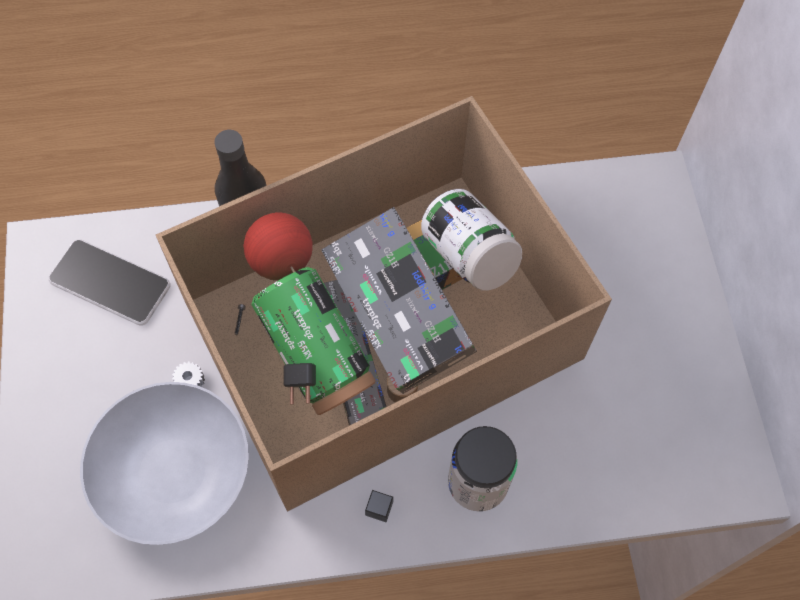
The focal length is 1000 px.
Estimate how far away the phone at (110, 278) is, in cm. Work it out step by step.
Physical size ≈ 7.0 cm
Endpoints: (98, 306), (120, 257)
Apparent size = sqrt((120 - 98)^2 + (306 - 257)^2) = 54 px
Depth = focal length * physical size / apparent size = 1000 * 7.0 / 54 = 129.6 cm
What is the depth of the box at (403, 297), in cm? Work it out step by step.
Physical size ≈ 9.7 cm
Endpoints: (360, 322), (435, 279)
Apparent size = sqrt((435 - 360)^2 + (322 - 279)^2) = 86 px
Depth = focal length * physical size / apparent size = 1000 * 9.7 / 86 = 112.8 cm
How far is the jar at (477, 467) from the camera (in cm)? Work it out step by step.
Physical size ≈ 6.7 cm
Endpoints: (451, 461), (513, 476)
Apparent size = sqrt((513 - 451)^2 + (476 - 461)^2) = 64 px
Depth = focal length * physical size / apparent size = 1000 * 6.7 / 64 = 104.7 cm
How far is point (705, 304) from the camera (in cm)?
124.7
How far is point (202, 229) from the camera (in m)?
1.118
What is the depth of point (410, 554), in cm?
111.3
